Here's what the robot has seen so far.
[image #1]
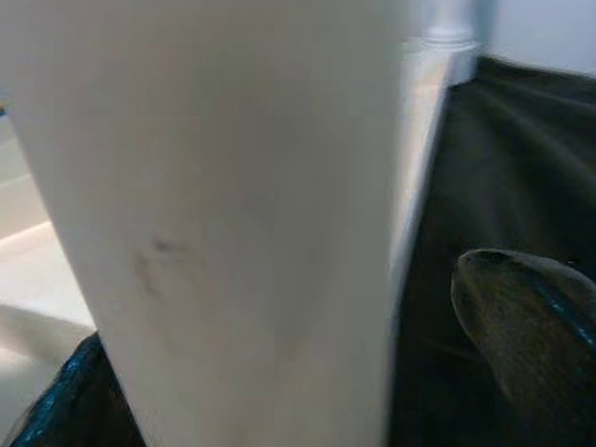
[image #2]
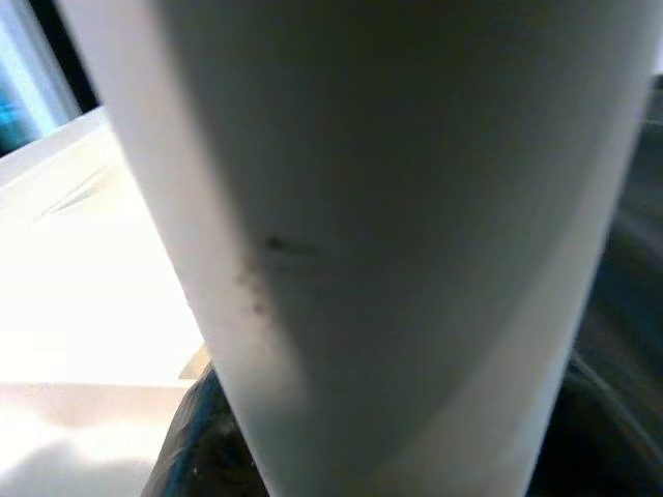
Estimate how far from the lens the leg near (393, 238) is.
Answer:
4.7 cm
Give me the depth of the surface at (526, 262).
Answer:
6.2 cm
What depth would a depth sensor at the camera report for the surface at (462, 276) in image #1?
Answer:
9.5 cm
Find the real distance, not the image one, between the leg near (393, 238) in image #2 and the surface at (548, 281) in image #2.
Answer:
4.0 cm
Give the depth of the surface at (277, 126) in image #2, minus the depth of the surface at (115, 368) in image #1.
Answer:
-2.4 cm
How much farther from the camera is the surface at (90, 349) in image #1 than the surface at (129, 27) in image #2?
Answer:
2.4 cm
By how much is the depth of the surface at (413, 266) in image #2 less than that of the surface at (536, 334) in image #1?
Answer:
2.4 cm
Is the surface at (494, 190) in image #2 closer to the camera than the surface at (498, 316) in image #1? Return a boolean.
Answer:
True
